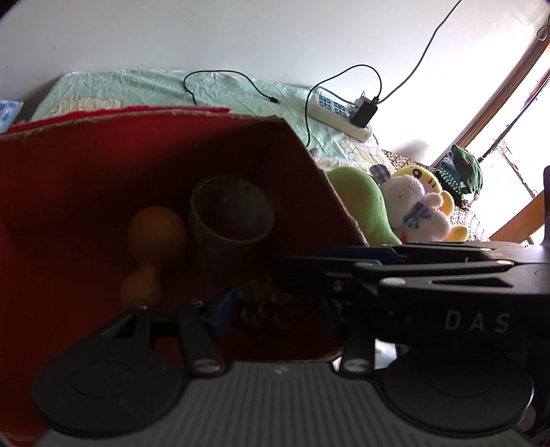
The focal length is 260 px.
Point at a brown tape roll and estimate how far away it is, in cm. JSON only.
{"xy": [232, 215], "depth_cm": 28.3}
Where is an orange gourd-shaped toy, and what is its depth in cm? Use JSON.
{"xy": [155, 241], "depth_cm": 19.2}
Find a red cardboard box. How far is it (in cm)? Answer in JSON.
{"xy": [69, 213], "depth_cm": 18.6}
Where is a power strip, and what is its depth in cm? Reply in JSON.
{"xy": [340, 115], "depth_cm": 55.8}
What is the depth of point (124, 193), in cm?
20.8
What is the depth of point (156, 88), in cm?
39.8
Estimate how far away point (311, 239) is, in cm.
21.5
